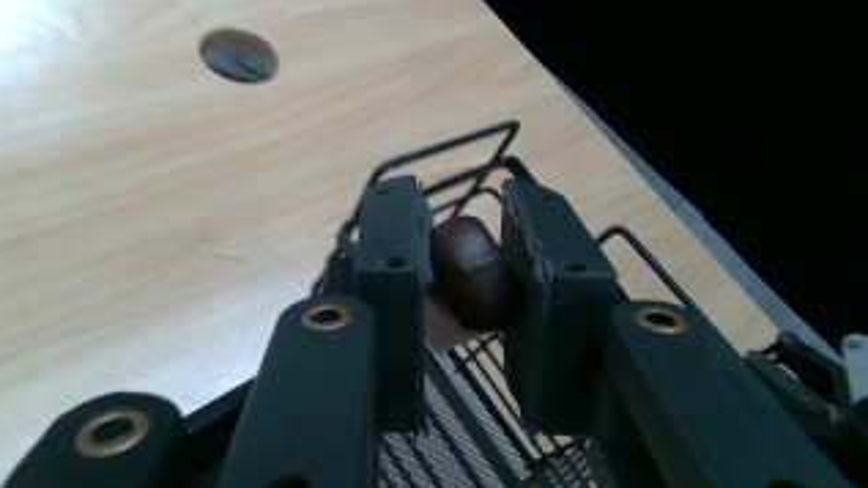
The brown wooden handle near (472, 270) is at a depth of 9.9cm.
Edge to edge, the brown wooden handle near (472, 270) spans 1.2cm.
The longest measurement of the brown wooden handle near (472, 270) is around 2.0cm.
